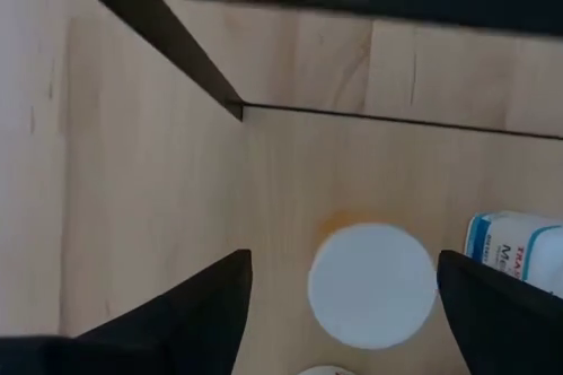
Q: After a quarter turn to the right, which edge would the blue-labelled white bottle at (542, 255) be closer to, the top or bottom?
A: Bottom.
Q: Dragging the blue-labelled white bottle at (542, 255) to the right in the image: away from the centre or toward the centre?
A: Away from the centre.
